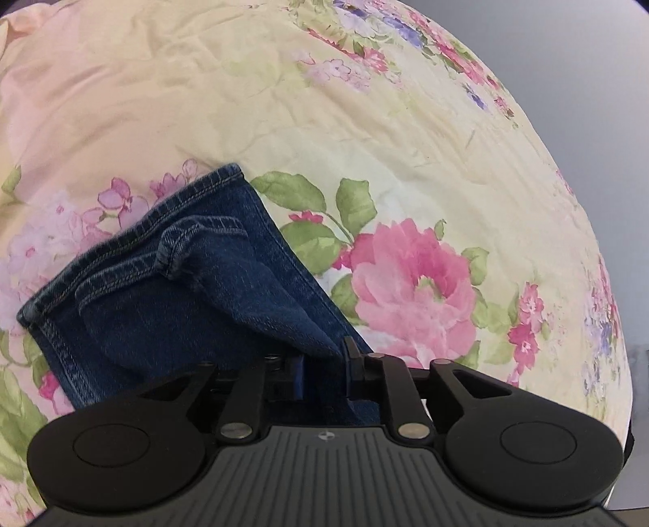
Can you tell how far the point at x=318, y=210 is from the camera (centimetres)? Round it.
22

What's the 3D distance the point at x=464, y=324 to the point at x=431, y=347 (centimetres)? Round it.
5

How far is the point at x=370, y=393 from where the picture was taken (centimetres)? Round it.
10

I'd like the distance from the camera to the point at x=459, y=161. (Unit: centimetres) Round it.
34

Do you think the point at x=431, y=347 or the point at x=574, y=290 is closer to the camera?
point at x=431, y=347

